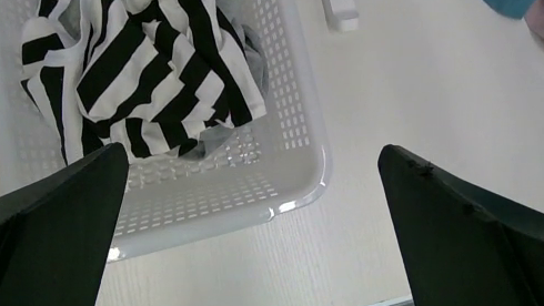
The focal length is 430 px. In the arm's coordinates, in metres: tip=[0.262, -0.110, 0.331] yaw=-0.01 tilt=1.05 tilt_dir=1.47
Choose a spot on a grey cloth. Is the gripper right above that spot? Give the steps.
Grey cloth: at (214, 136)
Going straight down, the gripper lands at: (211, 167)
Gap right in the picture ≈ 0.001 m
Gap up in the picture ≈ 0.029 m
Picture right, in the arm's axes = (cos(yaw), sin(yaw)) = (cos(-0.01), sin(-0.01)) = (1.000, -0.010)
Picture up, in the arm's axes = (-sin(yaw), cos(yaw)) = (0.010, 1.000)
Move = gap right * picture right + gap up * picture up = 0.001 * (1.000, -0.010) + 0.029 * (0.010, 1.000) = (0.001, 0.029) m
New position = tip + move = (0.262, -0.110) + (0.001, 0.029) = (0.263, -0.081) m
Length of the move = sqrt(0.001^2 + 0.029^2) = 0.029 m
Lined up (within 0.02 m)? 0.029 >= 0.02, so no
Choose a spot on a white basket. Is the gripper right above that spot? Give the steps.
White basket: at (272, 170)
Going straight down, the gripper lands at: (211, 167)
Gap right in the picture ≈ 0.059 m
Gap up in the picture ≈ -0.002 m
Picture right, in the arm's axes = (cos(yaw), sin(yaw)) = (cos(-0.01), sin(-0.01)) = (1.000, -0.010)
Picture up, in the arm's axes = (-sin(yaw), cos(yaw)) = (0.010, 1.000)
Move = gap right * picture right + gap up * picture up = 0.059 * (1.000, -0.010) + (-0.002) * (0.010, 1.000) = (0.059, -0.003) m
New position = tip + move = (0.262, -0.110) + (0.059, -0.003) = (0.321, -0.113) m
Length of the move = sqrt(0.059^2 + (-0.003)^2) = 0.059 m
Lined up (within 0.02 m)? 0.059 >= 0.02, so no
